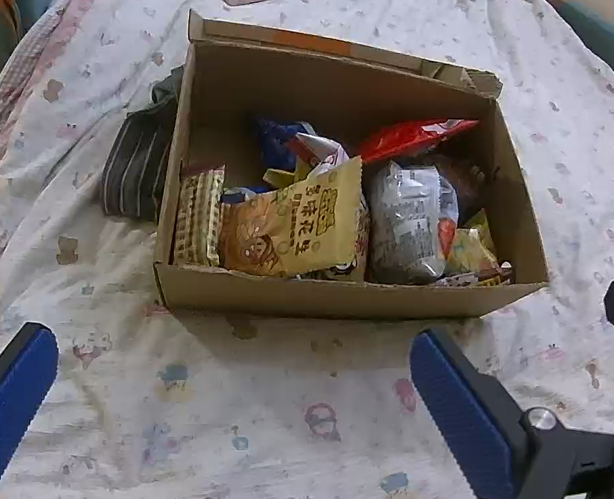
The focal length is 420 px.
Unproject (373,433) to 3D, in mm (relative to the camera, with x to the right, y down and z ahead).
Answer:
(49, 125, 263)

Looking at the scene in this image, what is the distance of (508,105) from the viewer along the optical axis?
0.611 meters

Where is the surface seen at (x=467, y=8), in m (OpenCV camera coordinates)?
(0.508, -0.683, 1.025)

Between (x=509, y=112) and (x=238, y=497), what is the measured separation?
0.643 m

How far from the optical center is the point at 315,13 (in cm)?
71.0

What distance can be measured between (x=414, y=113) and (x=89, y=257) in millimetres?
313

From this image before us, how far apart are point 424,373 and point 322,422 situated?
0.567 ft

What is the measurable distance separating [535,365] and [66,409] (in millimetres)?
365

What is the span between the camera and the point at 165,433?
9.01 inches

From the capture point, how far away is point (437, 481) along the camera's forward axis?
246 millimetres

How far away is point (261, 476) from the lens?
22.6cm

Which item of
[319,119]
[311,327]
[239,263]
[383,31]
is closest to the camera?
[239,263]

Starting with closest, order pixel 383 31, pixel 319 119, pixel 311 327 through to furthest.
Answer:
pixel 311 327, pixel 319 119, pixel 383 31

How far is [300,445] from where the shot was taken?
246mm

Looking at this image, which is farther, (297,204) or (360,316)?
(360,316)

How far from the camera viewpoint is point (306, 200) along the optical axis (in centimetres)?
22.9

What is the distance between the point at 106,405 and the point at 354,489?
0.540 ft

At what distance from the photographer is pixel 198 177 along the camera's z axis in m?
0.283

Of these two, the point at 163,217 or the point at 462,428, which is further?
the point at 163,217

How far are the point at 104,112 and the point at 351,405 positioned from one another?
381 mm

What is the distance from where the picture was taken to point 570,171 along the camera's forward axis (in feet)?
1.719

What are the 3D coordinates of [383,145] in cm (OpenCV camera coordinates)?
(6.5, -8.3, 33.1)

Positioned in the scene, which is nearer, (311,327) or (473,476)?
(473,476)
